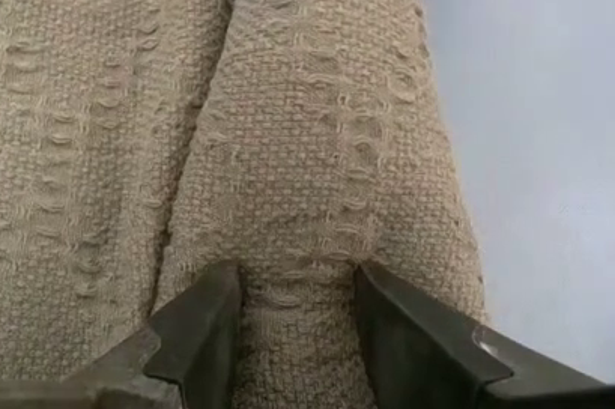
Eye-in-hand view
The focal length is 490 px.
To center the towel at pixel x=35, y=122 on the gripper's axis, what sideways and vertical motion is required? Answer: left by 7.0 centimeters, up by 3.0 centimeters
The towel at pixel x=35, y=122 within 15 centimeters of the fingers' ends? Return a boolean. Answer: true
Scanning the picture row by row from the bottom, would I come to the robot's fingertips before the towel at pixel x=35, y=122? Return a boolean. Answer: true
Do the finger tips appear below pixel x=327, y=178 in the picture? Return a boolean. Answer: true
